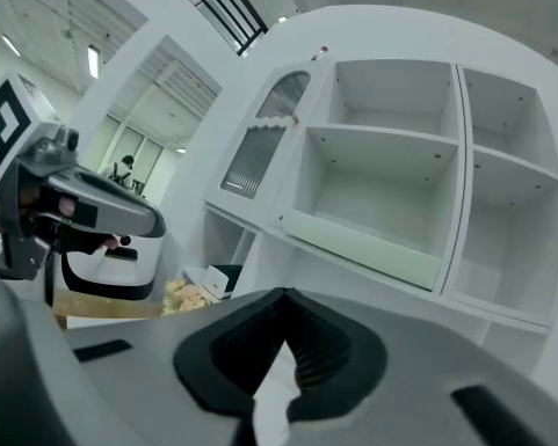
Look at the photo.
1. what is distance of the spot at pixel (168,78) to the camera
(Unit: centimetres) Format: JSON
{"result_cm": 165.6}
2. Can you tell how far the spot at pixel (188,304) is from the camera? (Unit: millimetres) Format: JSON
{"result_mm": 420}
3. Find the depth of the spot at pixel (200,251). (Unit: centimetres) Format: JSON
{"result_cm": 62.6}
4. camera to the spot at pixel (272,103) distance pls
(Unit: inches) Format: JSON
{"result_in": 21.4}
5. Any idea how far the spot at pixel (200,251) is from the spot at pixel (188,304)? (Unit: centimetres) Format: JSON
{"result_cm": 23.8}
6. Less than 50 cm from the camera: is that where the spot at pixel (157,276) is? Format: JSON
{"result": false}
